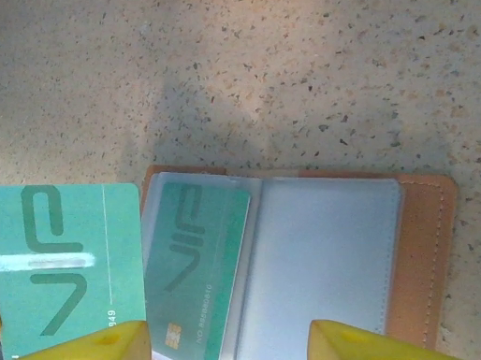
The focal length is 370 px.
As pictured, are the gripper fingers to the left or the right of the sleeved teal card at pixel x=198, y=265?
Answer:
Right
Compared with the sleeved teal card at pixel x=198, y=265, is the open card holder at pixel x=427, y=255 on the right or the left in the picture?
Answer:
Right
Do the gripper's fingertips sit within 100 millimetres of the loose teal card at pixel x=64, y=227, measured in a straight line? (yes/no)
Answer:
Yes
